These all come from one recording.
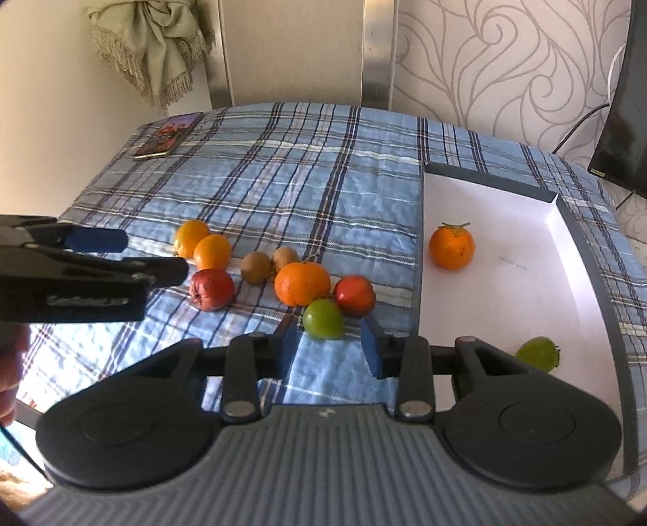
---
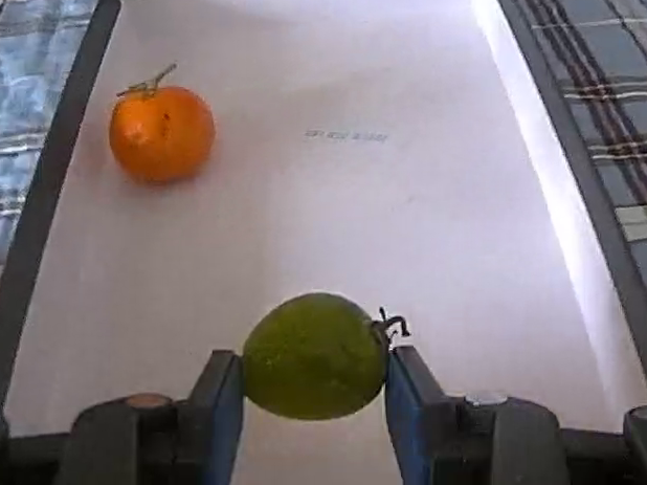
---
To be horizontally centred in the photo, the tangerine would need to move right.
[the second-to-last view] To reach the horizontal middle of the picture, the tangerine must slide left.
